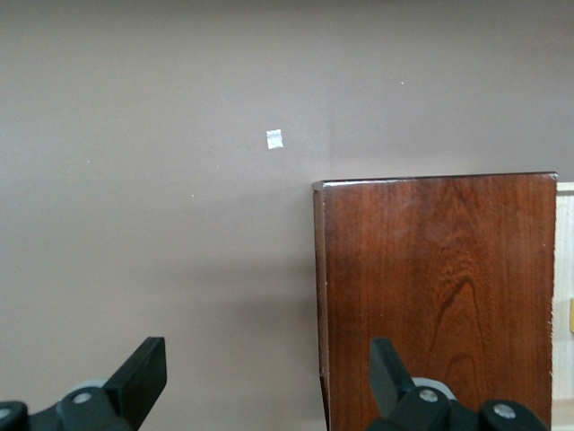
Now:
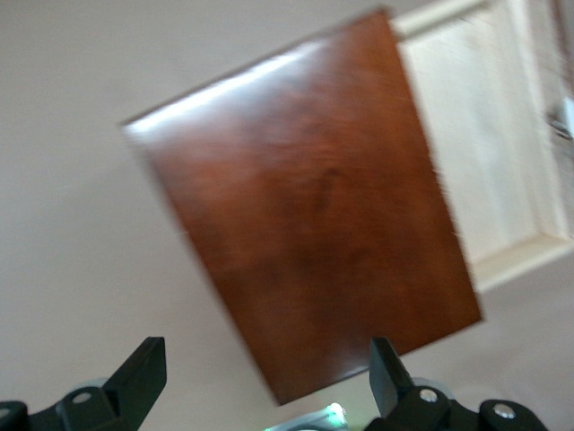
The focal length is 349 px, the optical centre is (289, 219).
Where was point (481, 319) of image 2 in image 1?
out of view
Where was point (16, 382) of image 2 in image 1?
[62, 350]
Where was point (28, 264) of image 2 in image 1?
[130, 249]
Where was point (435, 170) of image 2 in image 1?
[552, 312]
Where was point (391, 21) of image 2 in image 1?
[556, 186]
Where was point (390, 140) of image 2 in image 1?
[522, 273]
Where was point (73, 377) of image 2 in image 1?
[112, 367]
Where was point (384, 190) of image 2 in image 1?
[503, 311]
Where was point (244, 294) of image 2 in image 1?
[352, 354]
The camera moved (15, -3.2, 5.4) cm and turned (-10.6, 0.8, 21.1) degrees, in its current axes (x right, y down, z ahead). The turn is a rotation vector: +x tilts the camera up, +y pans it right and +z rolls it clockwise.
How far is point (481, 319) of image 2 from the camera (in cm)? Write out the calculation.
In image 1: out of view, so can't triangulate
Depth by eye ≈ 38.9 cm
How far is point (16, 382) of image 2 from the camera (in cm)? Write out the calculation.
In image 1: (62, 350)
Lens distortion: small
With the camera's turn undone = (62, 350) rotated by (10.6, -0.8, -21.1) degrees = (118, 350)
Shift in x = 118 - 16 = 102 px
Pixels from centre = 118 - 289 = -171 px
Depth = (focal length · move right - pixels from centre · move ahead) / shift = (349 · 15 - (-171) · 5.4) / 102 = (5235 - (-923.4)) / 102 = 6158.4 / 102 = 60.4 cm
